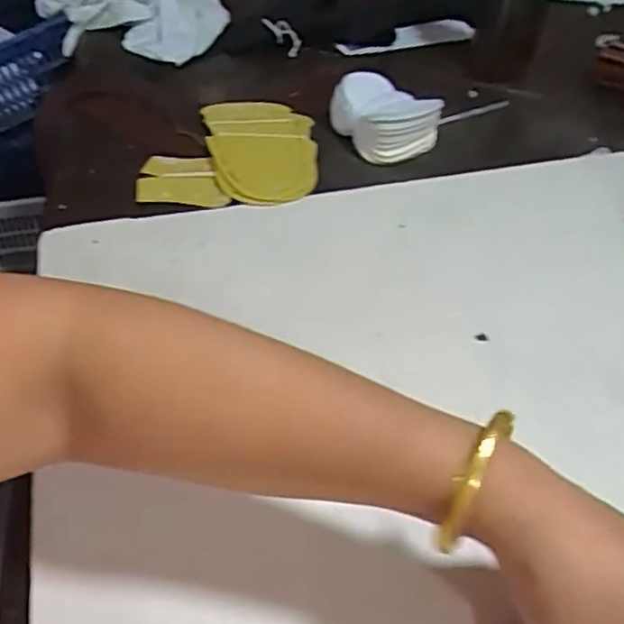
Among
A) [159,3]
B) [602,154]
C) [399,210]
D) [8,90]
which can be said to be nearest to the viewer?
[399,210]

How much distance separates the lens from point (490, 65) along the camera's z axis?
0.827 metres

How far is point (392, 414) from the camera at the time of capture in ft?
0.848

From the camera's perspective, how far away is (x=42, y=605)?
31.6 centimetres

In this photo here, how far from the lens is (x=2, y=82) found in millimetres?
1420

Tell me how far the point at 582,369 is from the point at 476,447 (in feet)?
0.755

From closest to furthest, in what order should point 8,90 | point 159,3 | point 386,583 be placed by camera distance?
1. point 386,583
2. point 159,3
3. point 8,90

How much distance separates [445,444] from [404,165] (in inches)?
17.07

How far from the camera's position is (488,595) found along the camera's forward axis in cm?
33.6

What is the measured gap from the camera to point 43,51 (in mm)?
1404

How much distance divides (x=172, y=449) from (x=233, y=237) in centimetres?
32.0

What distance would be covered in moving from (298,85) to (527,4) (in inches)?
12.38

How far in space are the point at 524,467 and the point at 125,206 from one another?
0.421 meters

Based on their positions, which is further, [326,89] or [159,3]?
[159,3]

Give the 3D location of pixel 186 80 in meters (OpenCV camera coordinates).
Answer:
(-0.145, -0.266, 0.737)

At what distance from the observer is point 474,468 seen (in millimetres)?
246

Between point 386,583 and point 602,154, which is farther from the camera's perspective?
point 602,154

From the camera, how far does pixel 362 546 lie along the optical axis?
1.141ft

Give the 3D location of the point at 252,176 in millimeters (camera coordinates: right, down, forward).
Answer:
(-55, -124, 585)

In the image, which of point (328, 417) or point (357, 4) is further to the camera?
point (357, 4)

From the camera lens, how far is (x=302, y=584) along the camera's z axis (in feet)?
1.089

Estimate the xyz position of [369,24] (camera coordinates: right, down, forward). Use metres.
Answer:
(0.076, -0.383, 0.856)

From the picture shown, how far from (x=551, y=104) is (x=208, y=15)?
450mm
